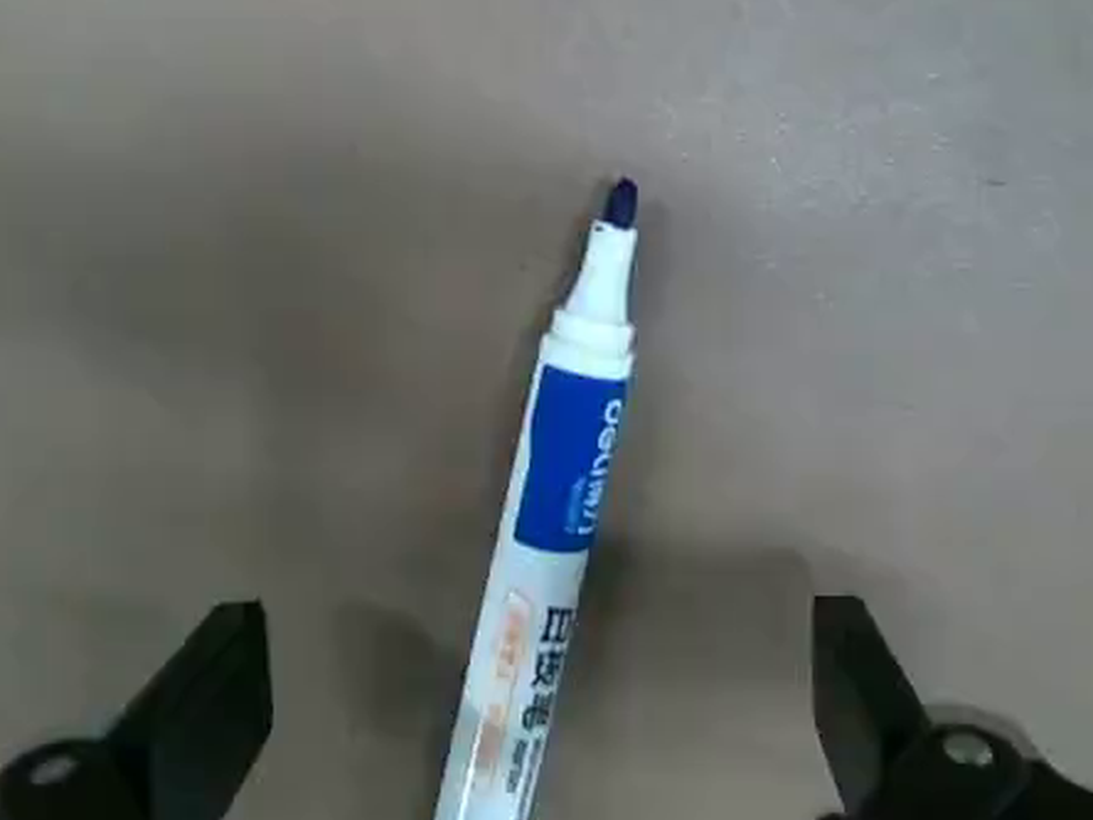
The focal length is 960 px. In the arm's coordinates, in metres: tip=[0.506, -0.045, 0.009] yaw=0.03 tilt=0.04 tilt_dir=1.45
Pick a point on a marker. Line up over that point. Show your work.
Marker: pixel (545, 496)
Spot straight below the gripper: (549, 609)
Error right in the image: about 0.001 m
Error up in the image: about 0.021 m
Image right, in the arm's axes = (cos(yaw), sin(yaw)) = (cos(0.03), sin(0.03)) = (1.000, 0.030)
Image up, in the arm's axes = (-sin(yaw), cos(yaw)) = (-0.030, 1.000)
Move = error right * image right + error up * image up = 0.001 * (1.000, 0.030) + 0.021 * (-0.030, 1.000) = (0.000, 0.021) m
New position = tip + move = (0.506, -0.045) + (0.000, 0.021) = (0.506, -0.024) m
Distance to move = sqrt(0.000^2 + 0.021^2) = 0.021 m
Lined up before the move (within 0.02 m)? 0.021 >= 0.02, so no
